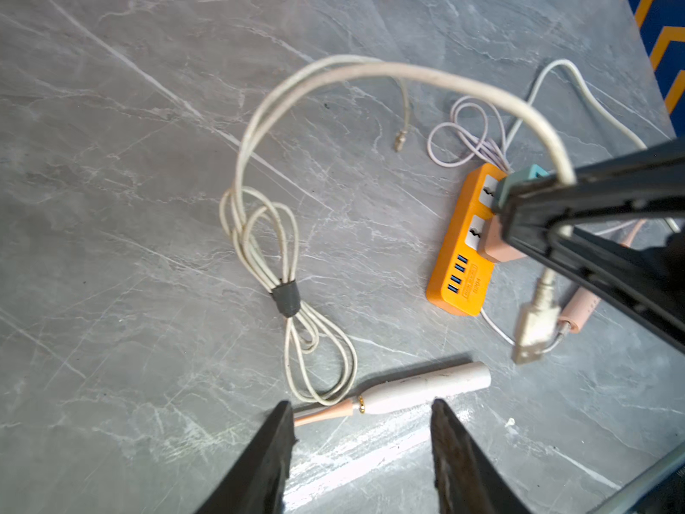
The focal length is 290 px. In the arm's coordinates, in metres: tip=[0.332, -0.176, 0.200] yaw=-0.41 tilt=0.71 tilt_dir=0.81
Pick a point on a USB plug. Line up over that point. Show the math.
USB plug: at (534, 328)
Going straight down, the gripper lands at: (307, 349)
Offset right in the image ≈ 0.072 m
Offset up in the image ≈ 0.025 m
Image right, in the arm's axes = (cos(yaw), sin(yaw)) = (cos(-0.41), sin(-0.41)) = (0.917, -0.399)
Image up, in the arm's axes = (-sin(yaw), cos(yaw)) = (0.399, 0.917)
Move = offset right × image right + offset up × image up = 0.072 × (0.917, -0.399) + 0.025 × (0.399, 0.917) = (0.076, -0.006) m
Target = tip + move = (0.332, -0.176) + (0.076, -0.006) = (0.408, -0.182) m
Distance to move = √(0.076² + (-0.006)²) = 0.076 m
Lined up already (within 0.02 m)? 0.076 ≥ 0.02, so no
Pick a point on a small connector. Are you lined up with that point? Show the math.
Small connector: at (400, 141)
Going straight down, the gripper lands at: (307, 349)
Offset right in the image ≈ 0.099 m
Offset up in the image ≈ 0.212 m
Image right, in the arm's axes = (cos(yaw), sin(yaw)) = (cos(-0.41), sin(-0.41)) = (0.917, -0.399)
Image up, in the arm's axes = (-sin(yaw), cos(yaw)) = (0.399, 0.917)
Move = offset right × image right + offset up × image up = 0.099 × (0.917, -0.399) + 0.212 × (0.399, 0.917) = (0.175, 0.155) m
Target = tip + move = (0.332, -0.176) + (0.175, 0.155) = (0.507, -0.021) m
Distance to move = √(0.175² + 0.155²) = 0.234 m
Lined up (within 0.02 m)? 0.234 ≥ 0.02, so no
